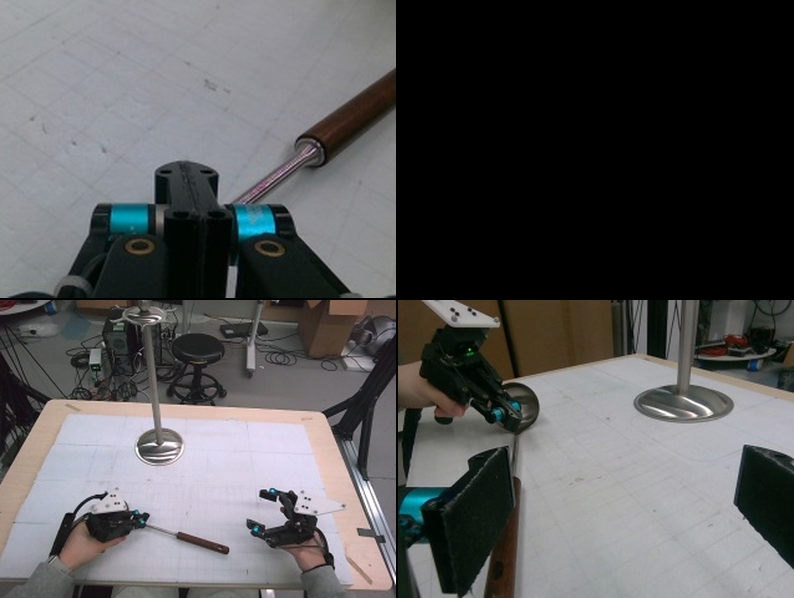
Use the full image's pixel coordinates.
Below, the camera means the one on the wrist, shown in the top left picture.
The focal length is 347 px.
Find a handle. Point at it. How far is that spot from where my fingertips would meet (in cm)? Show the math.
Where the fingertips would meet: pixel (179, 198), depth ≈ 11.4 cm
Handle: pixel (372, 104), depth ≈ 17.7 cm
Ahead = object depth - fingertip depth = 17.7 - 11.4 = 6.3 cm
Right of the fingertips ≈ 10.6 cm
Down from the fingertips ≈ -4.4 cm
Distance = √(ahead² + right² + down²) = √(6.3² + 10.6² + (-4.4)²) = 13.1 cm
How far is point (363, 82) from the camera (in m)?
0.208
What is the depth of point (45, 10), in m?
0.220
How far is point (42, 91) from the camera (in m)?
0.177
